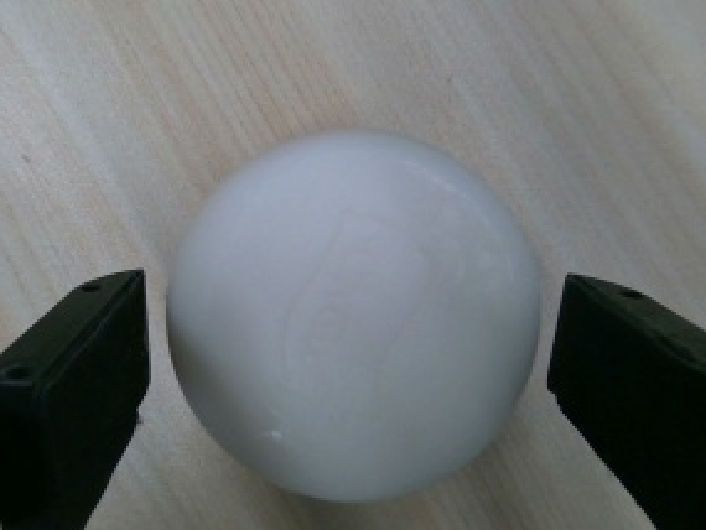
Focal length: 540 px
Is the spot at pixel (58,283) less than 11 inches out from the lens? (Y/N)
Y.
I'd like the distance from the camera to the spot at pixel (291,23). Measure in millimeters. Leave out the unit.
119
